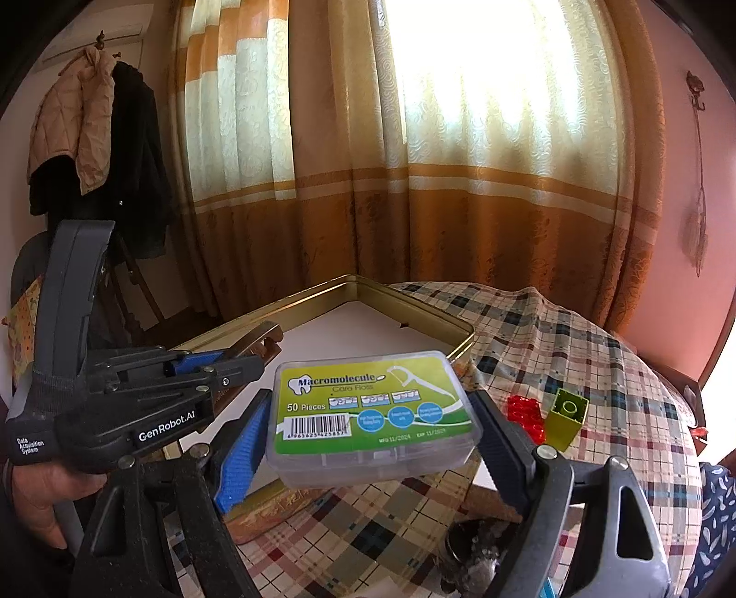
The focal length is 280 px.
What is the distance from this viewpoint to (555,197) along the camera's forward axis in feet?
1.57

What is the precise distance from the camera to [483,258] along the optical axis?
627 millimetres

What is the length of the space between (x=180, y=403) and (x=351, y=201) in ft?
2.44

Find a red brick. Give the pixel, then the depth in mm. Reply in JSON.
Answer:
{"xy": [525, 410], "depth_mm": 195}

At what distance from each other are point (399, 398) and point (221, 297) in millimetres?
1522

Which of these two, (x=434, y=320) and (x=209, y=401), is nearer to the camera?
(x=209, y=401)

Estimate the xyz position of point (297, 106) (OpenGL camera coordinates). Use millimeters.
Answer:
(-196, 559, -581)

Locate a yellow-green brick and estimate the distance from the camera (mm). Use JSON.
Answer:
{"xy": [569, 416], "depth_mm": 170}

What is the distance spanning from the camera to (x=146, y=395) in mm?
98

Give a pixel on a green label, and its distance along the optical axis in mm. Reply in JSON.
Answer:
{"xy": [368, 404], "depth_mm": 99}

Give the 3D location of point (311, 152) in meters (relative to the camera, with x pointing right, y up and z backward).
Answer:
(-0.156, 0.433, -0.643)

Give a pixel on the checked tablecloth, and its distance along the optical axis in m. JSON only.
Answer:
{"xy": [598, 367], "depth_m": 0.245}

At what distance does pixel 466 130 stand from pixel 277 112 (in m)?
0.61

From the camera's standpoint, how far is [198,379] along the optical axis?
5.09 inches

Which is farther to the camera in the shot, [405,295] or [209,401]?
[405,295]

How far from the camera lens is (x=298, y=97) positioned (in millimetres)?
567

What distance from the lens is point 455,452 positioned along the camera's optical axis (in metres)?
0.09

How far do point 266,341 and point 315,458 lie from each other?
134 mm

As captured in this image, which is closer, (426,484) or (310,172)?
(426,484)

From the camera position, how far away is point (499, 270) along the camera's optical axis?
0.64 m

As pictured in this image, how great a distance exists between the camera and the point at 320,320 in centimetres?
36.1
